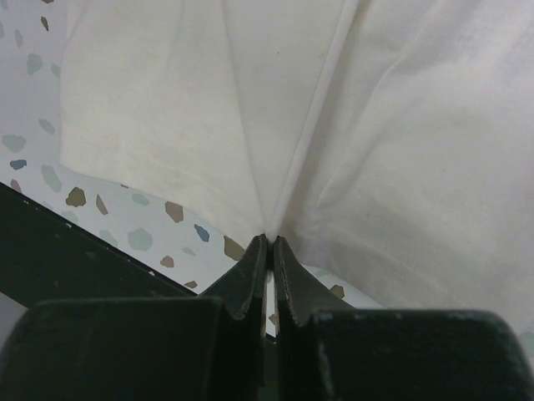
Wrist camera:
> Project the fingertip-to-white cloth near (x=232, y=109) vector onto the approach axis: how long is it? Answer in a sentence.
Moving straight along its axis, the tool tip reaches the level of the white cloth near (x=232, y=109) after 4.3 centimetres.
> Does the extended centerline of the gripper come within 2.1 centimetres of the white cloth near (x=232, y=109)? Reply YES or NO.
NO
